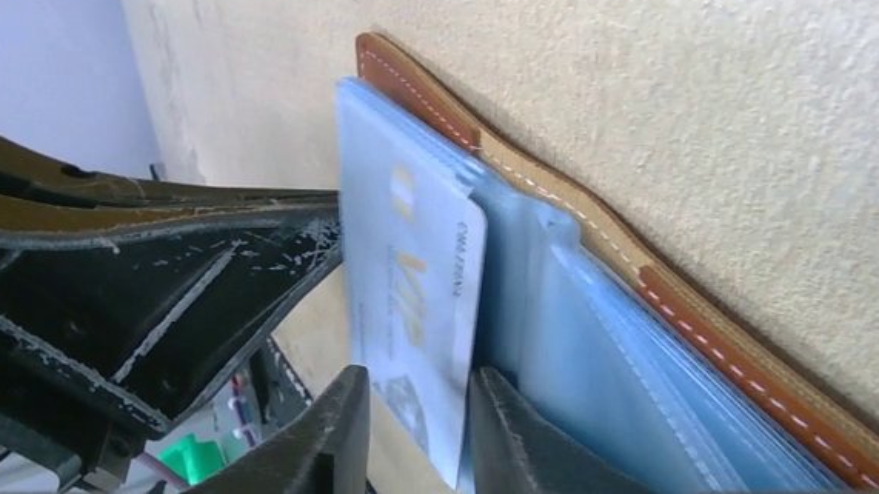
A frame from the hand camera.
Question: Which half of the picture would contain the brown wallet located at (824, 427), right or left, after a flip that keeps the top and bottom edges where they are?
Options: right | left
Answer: left

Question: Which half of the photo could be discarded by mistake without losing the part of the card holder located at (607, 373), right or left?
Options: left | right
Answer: left

